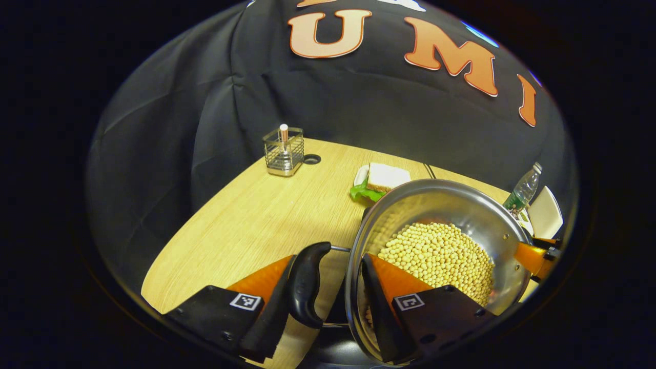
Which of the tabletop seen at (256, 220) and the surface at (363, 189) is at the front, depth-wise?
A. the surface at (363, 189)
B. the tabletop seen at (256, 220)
B
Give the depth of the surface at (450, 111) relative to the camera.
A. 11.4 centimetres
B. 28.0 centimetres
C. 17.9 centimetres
B
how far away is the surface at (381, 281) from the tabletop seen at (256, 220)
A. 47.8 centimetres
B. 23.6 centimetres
B
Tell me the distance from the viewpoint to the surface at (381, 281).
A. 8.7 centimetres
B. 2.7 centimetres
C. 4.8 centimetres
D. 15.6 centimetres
A
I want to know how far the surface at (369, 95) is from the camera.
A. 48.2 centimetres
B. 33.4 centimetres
B
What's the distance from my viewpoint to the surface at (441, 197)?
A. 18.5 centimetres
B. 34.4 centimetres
A
